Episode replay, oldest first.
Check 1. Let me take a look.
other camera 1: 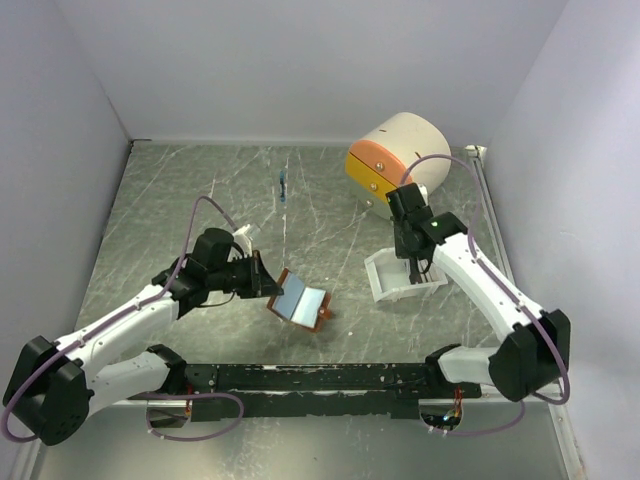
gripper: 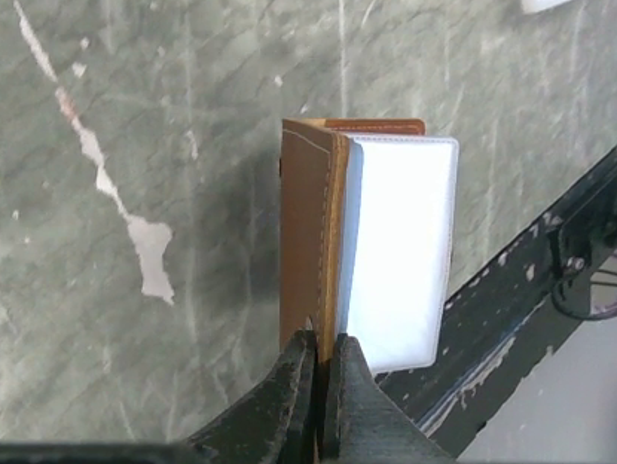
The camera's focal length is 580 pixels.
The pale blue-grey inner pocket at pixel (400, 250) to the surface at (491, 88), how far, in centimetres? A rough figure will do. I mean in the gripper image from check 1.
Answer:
about 18 cm
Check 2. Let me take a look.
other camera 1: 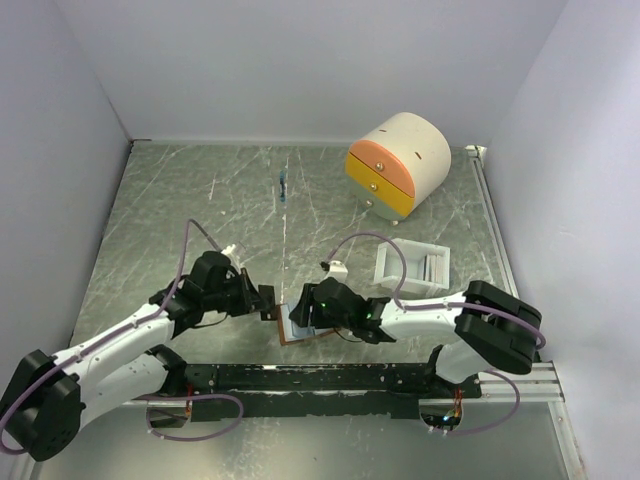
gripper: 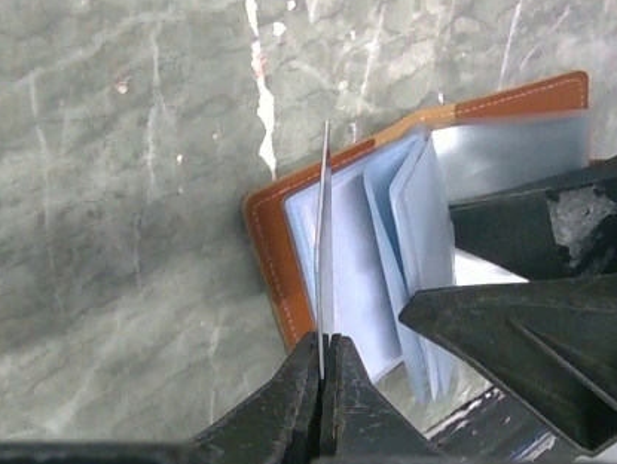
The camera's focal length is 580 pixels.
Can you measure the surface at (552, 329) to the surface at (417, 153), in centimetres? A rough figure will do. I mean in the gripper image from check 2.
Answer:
about 8 cm
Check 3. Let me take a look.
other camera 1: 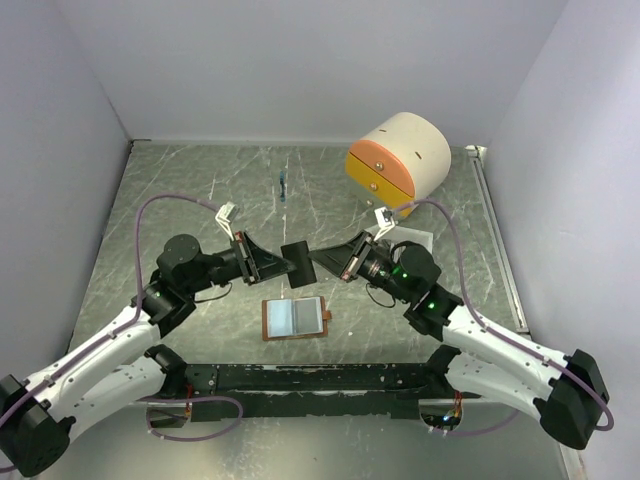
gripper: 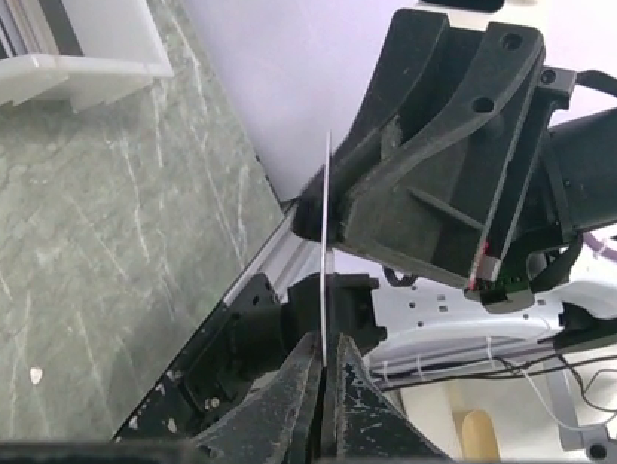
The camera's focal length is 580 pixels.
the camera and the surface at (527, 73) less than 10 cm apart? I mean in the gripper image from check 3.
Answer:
nope
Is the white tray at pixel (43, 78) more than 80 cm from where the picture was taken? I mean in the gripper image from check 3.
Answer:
nope
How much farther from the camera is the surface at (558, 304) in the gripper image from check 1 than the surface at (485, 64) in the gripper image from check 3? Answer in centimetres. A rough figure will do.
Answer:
22 cm
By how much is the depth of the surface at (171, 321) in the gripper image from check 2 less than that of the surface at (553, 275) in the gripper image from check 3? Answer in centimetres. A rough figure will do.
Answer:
17 cm
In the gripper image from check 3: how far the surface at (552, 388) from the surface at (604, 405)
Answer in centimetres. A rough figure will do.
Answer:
about 10 cm
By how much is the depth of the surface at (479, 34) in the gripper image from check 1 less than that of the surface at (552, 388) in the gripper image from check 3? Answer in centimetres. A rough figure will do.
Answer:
48 cm
